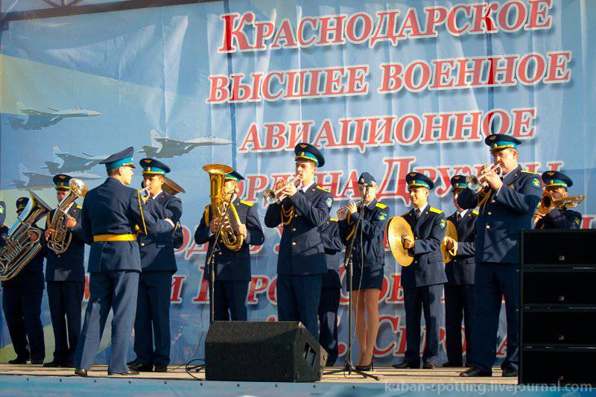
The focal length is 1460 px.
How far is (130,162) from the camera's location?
42.2ft

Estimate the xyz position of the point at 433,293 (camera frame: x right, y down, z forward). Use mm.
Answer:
(1407, 985, 15221)

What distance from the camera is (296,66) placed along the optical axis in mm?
17179

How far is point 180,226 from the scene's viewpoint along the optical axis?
51.1 ft

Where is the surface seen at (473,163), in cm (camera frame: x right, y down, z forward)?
(194, -39, 1620)

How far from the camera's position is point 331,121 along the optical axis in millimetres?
16901

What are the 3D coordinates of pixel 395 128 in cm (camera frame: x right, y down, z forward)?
(111, -79, 1657)

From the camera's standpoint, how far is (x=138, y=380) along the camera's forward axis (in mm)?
10919

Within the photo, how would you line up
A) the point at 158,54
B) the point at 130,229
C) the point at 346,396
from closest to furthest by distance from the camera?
the point at 346,396 → the point at 130,229 → the point at 158,54

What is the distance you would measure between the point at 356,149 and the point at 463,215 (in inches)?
60.7

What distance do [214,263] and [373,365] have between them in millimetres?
2332

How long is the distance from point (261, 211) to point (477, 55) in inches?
123

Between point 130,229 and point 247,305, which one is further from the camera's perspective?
point 247,305

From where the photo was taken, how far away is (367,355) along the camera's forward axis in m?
14.3

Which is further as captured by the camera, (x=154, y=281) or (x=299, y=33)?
(x=299, y=33)

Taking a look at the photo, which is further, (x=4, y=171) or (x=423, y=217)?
(x=4, y=171)

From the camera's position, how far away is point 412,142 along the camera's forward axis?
54.0 ft

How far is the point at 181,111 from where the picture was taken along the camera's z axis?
17690 millimetres

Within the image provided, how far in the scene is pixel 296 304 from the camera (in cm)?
1361

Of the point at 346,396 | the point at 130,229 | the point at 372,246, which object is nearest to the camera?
the point at 346,396

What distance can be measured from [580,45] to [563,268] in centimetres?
603

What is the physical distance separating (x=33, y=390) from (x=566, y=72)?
7.17 m

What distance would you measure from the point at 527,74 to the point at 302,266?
4.03 m
